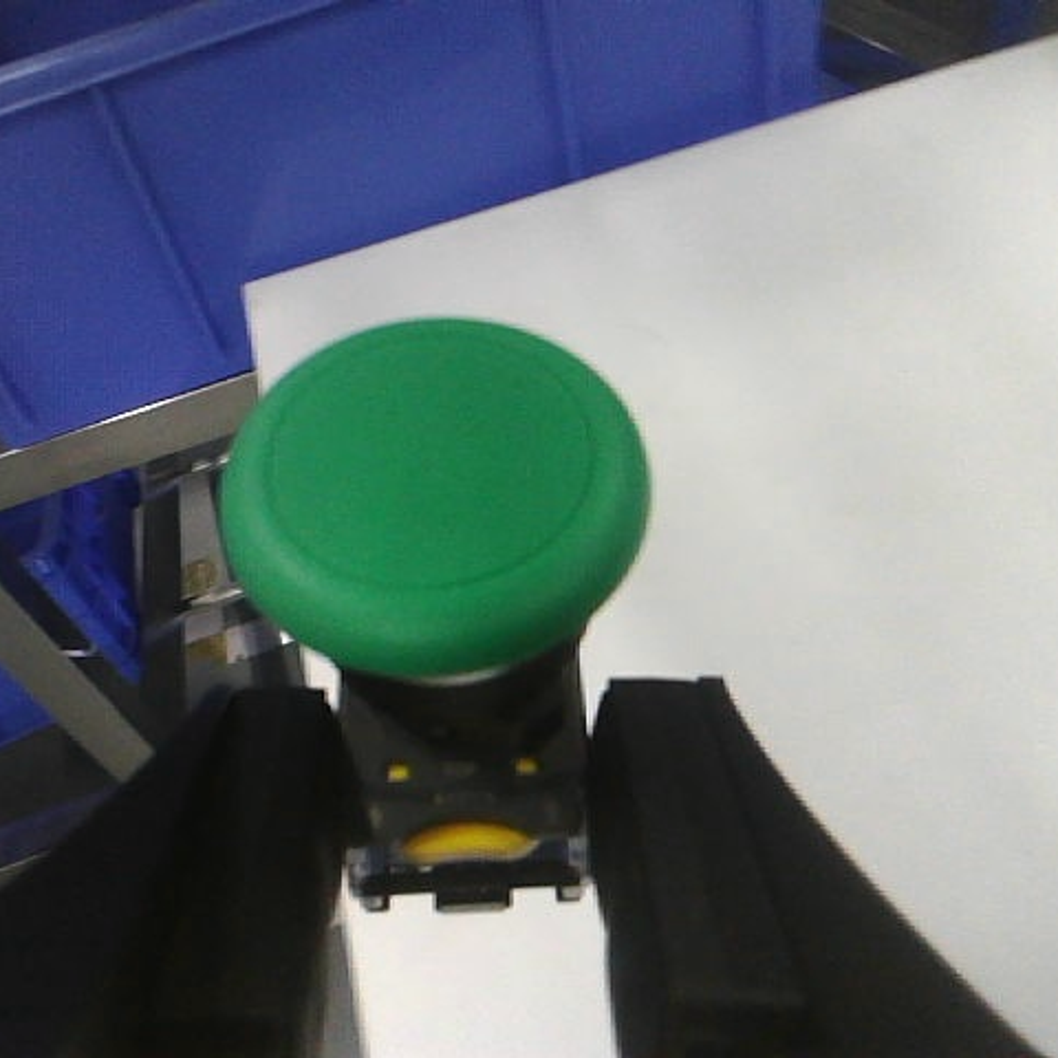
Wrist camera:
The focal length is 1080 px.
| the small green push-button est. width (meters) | 0.037 |
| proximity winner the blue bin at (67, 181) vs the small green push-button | small green push-button |
